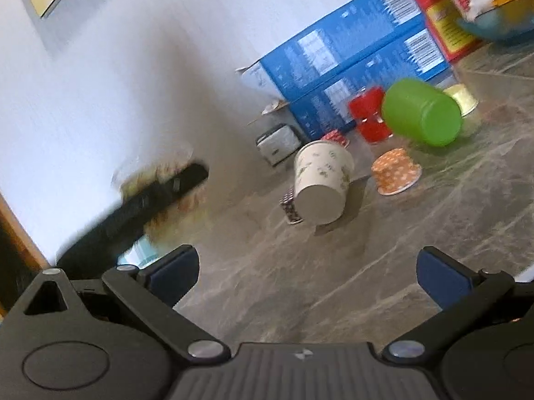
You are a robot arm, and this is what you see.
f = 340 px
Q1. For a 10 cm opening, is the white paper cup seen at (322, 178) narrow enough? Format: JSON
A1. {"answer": true}

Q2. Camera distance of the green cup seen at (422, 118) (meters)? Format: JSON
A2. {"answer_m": 0.324}

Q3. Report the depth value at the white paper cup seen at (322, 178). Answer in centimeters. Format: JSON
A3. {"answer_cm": 34.4}

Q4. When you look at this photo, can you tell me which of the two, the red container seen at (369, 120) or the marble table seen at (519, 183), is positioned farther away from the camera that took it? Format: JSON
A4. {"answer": "red container"}

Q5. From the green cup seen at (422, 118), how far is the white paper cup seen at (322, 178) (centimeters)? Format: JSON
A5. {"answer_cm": 11.7}

